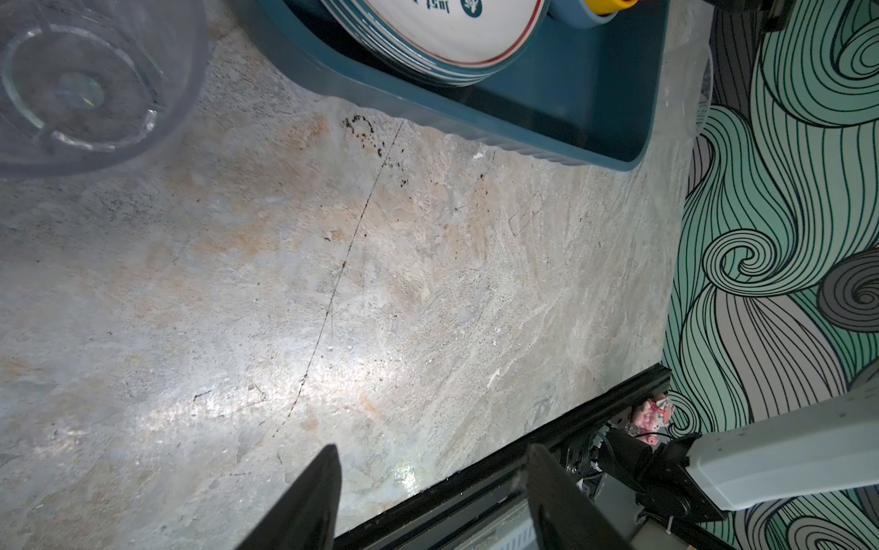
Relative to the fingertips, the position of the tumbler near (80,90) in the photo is higher.
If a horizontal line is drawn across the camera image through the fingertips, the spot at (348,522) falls below it.
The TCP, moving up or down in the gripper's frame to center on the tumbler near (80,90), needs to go 98 mm up.
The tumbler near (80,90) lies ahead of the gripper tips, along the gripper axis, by 95 mm.
